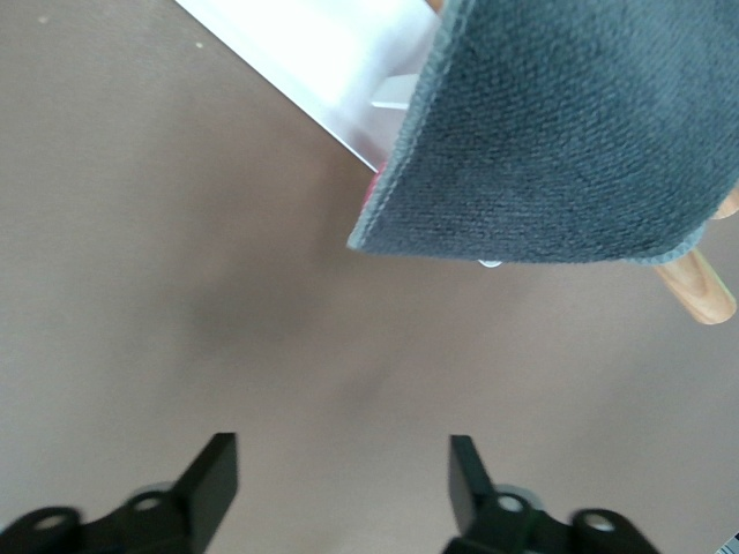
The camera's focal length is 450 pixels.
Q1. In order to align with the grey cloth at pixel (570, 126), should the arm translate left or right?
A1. right

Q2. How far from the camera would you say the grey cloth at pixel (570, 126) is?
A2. 4.1 inches

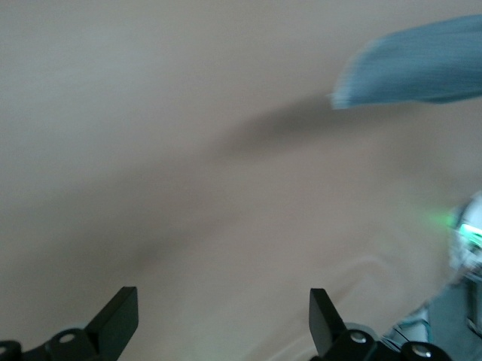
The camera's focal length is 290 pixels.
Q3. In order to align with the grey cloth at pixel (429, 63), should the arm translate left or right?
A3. right

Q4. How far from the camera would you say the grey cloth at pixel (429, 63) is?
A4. 8.1 inches

